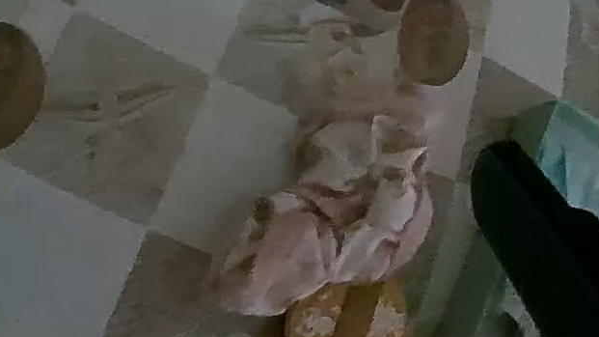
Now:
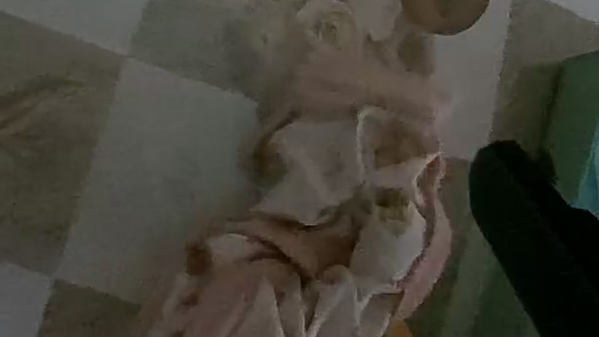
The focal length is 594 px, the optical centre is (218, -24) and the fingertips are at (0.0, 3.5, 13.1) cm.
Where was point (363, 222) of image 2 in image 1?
[373, 193]
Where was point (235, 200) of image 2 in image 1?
[281, 181]
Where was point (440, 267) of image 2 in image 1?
[424, 231]
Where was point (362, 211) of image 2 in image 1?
[372, 187]
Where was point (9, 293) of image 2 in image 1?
[111, 238]
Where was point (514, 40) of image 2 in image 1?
[481, 94]
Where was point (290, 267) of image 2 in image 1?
[325, 220]
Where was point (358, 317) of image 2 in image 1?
[369, 254]
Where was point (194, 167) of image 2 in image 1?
[253, 156]
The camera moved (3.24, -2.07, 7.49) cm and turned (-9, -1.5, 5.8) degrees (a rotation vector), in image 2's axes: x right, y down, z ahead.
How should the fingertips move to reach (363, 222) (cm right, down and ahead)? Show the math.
Same point in image 1: (373, 193)
Lens distortion: large, but it has little effect on this depth
Corrected for the turn = (373, 193) rotated by (9, 1.5, -5.8) degrees = (399, 77)
Shift in y = 77 - 222 = -145 px
Pixels from centre = 77 - (-24) = 101 px
Depth = (focal length × move down - pixels from centre × move ahead) / shift = (594 × (-2.07) - 101 × 7.49) / (-145) = (-1229.58 - 756.49) / (-145) = -1986.07 / (-145) = 13.7 cm
Right of the camera ≈ 3.6 cm
Down from the camera ≈ 6.2 cm
From the fingertips = (right, down, depth) - fingertips = (3.6, 6.2, 13.7) - (0.0, 3.5, 13.1) = (3.6, 2.7, 0.6) cm
If I closed now, would that point be between the fingertips? no
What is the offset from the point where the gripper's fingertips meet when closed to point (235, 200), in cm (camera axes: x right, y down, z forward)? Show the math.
Same point in image 1: (281, 181)
Lens distortion: small
Corrected for the turn = (281, 181) rotated by (9, 1.5, -5.8) degrees = (309, 74)
Shift in y = 74 - 200 = -126 px
Pixels from centre = 74 - (-24) = 98 px
Depth = (focal length × move down - pixels from centre × move ahead) / shift = (594 × (-2.07) - 98 × 7.49) / (-126) = (-1229.58 - 734.02) / (-126) = -1963.6 / (-126) = 15.6 cm
Right of the camera ≈ 0.5 cm
Down from the camera ≈ 6.2 cm
From the fingertips = (right, down, depth) - fingertips = (0.5, 6.2, 15.6) - (0.0, 3.5, 13.1) = (0.5, 2.7, 2.5) cm
If I closed now, would that point be between the fingertips? no
